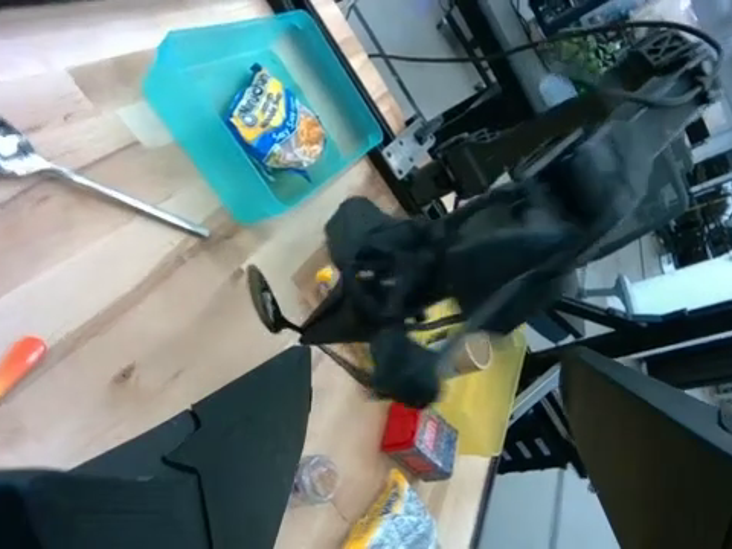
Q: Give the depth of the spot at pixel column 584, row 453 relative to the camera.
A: Somewhere near 3.7 inches.
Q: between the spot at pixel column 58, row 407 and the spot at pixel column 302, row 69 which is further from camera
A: The spot at pixel column 302, row 69 is further.
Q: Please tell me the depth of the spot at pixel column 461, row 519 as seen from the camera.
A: 24.3 inches.
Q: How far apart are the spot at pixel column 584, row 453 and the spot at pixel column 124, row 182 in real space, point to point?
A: Approximately 17.2 inches.
